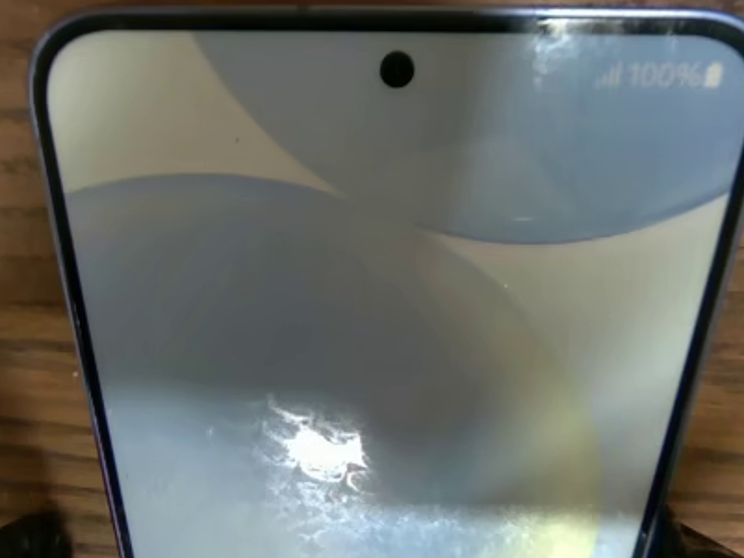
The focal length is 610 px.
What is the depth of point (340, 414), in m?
0.078
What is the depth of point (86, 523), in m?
0.094
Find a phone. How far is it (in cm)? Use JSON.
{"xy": [397, 206], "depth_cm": 6.6}
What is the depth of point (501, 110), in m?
0.062
